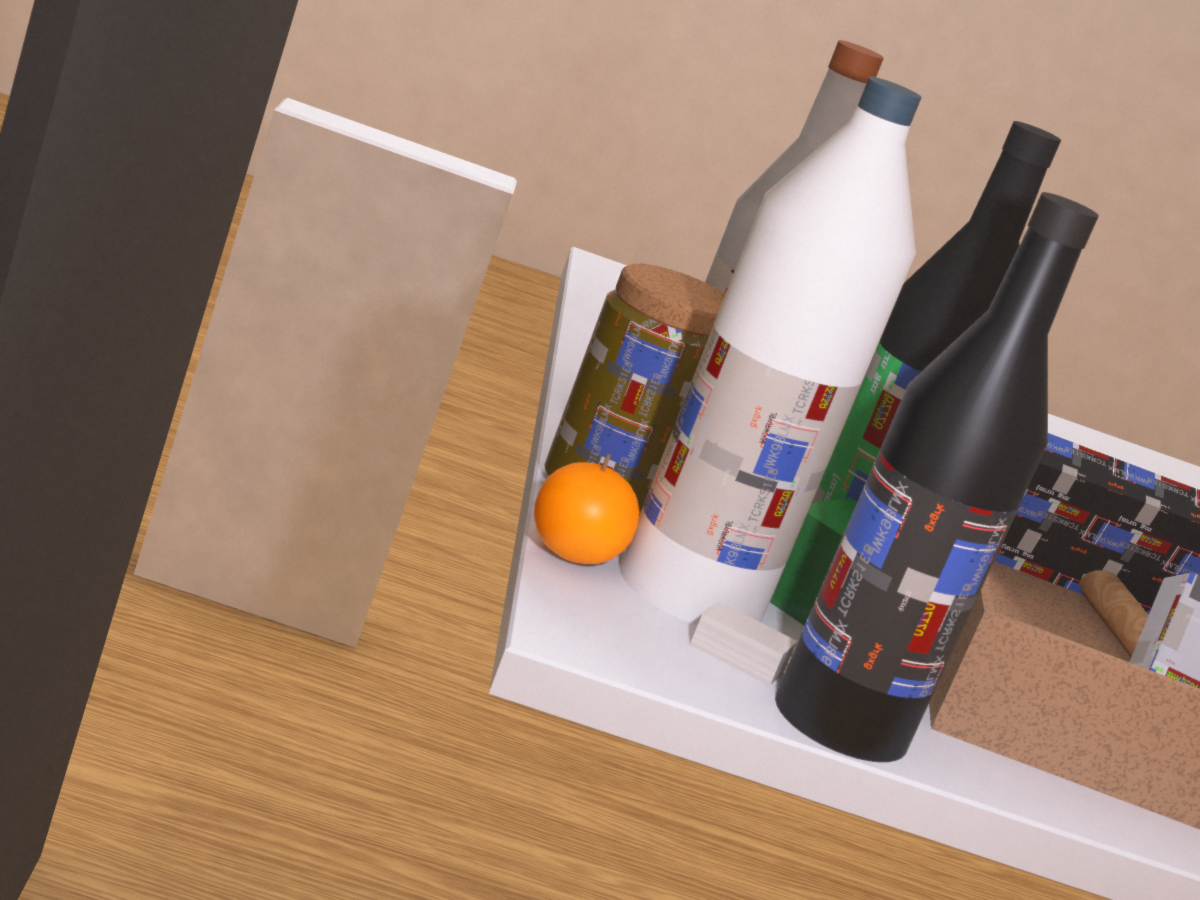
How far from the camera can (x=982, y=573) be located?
1.08 metres

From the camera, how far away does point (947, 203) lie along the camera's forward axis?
457.1 centimetres

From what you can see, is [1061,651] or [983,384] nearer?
[983,384]

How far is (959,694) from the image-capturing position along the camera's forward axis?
1162 millimetres

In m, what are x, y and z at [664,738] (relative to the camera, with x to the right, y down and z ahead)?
(0.033, 0.149, 1.096)

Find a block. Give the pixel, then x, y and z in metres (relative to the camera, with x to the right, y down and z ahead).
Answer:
(743, 643), at (0.078, 0.105, 1.149)

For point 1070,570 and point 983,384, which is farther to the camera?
point 1070,570

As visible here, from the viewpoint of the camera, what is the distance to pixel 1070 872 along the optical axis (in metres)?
1.12

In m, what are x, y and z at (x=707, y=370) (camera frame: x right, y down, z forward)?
(0.059, -0.044, 1.167)

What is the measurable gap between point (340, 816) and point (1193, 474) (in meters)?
1.01

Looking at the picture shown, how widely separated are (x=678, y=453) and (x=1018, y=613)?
0.32 meters

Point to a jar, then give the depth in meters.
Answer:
[636,373], 1.257 meters

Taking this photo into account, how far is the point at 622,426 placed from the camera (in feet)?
4.16

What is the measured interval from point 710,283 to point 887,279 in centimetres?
23.1

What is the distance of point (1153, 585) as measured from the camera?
1.44 meters

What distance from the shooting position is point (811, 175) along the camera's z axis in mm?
1128

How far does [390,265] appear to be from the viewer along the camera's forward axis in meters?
2.52

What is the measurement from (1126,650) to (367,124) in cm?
329.3

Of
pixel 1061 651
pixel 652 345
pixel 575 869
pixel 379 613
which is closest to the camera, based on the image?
pixel 1061 651
